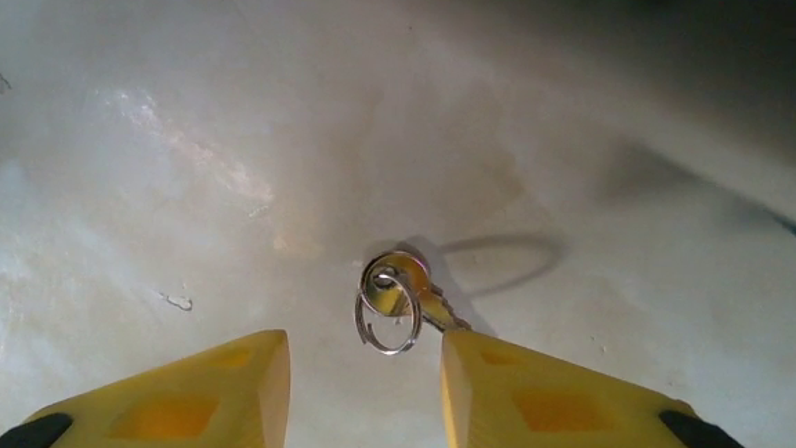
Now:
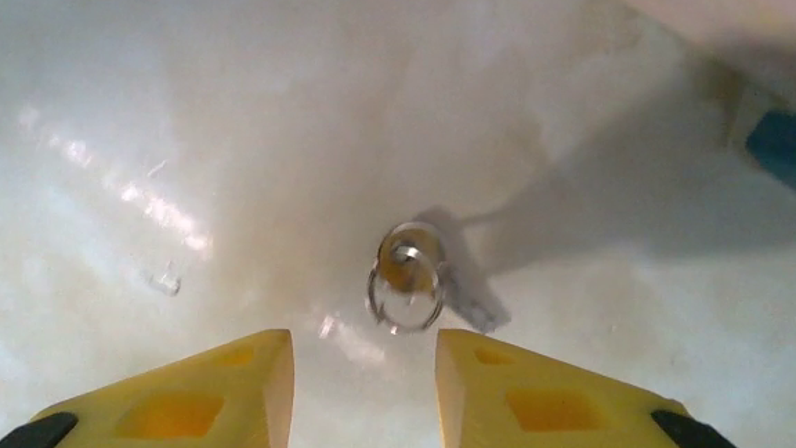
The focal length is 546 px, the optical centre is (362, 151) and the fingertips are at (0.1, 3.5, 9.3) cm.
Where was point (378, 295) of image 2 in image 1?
[366, 316]
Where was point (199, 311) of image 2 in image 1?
[211, 325]
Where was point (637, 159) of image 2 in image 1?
[616, 189]
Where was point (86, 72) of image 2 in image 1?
[95, 123]
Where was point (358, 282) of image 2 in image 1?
[347, 304]
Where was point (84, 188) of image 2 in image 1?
[105, 222]
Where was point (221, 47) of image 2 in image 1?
[207, 97]
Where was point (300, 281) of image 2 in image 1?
[296, 300]
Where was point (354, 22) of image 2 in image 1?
[323, 69]
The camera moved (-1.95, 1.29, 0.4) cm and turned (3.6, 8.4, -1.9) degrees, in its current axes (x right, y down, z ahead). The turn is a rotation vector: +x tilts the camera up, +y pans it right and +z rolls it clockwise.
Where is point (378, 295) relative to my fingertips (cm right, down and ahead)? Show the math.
In image 1: (366, 316)
Lens distortion: small
With the camera's turn undone = (366, 316) rotated by (-3.6, -8.4, 1.9) degrees = (278, 355)
Disparity in x = 278 - 378 = -100 px
Pixels from centre = 278 - 362 = -84 px
Depth = (focal length · move right - pixels from centre · move ahead) / disparity = (546 · (-1.95) - (-84) · 0.4) / (-100) = (-1064.7 - (-33.6)) / (-100) = -1031.1 / (-100) = 10.3 cm
Right of the camera = (x - centre x) · depth / focal length = (378 - 362) · 10.3 / 546 = 0.3 cm
Down from the camera = (y - centre y) · depth / focal length = (295 - 151) · 10.3 / 546 = 2.7 cm
From the fingertips = (right, down, depth) - fingertips = (0.3, 2.7, 10.3) - (0.1, 3.5, 9.3) = (0.2, -0.8, 1.0) cm
Between the fingers? maybe
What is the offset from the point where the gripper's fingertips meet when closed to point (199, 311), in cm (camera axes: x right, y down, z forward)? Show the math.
In image 1: (211, 325)
Lens distortion: small
With the camera's turn undone = (211, 325) rotated by (-3.6, -8.4, 1.9) degrees = (109, 368)
Disparity in x = 109 - 199 = -90 px
Pixels from centre = 109 - 362 = -253 px
Depth = (focal length · move right - pixels from centre · move ahead) / disparity = (546 · (-1.95) - (-253) · 0.4) / (-90) = (-1064.7 - (-101.2)) / (-90) = -963.5 / (-90) = 10.7 cm
Right of the camera = (x - centre x) · depth / focal length = (199 - 362) · 10.7 / 546 = -3.2 cm
Down from the camera = (y - centre y) · depth / focal length = (311 - 151) · 10.7 / 546 = 3.1 cm
From the fingertips = (right, down, depth) - fingertips = (-3.2, 3.1, 10.7) - (0.1, 3.5, 9.3) = (-3.3, -0.4, 1.4) cm
Between the fingers? maybe
